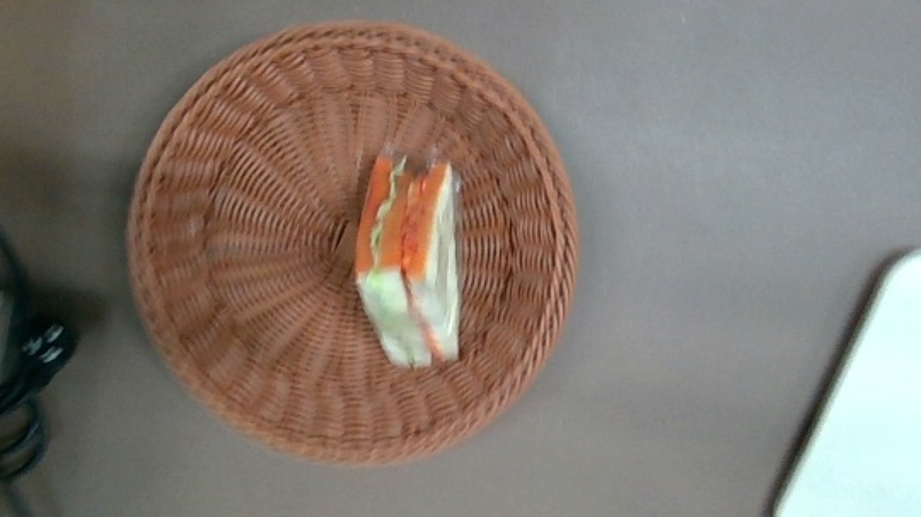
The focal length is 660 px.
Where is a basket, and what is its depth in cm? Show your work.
Location: (225, 210)
Endpoints: (168, 118), (540, 366)
Apparent size = sqrt((540 - 168)^2 + (366 - 118)^2) = 447 px
Real size ≈ 28.9 cm
Distance from the camera = focal length * real size / apparent size = 660 * 28.9 / 447 = 42.7 cm
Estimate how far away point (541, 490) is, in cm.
53.6
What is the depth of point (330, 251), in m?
0.470
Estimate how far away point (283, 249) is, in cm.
47.1
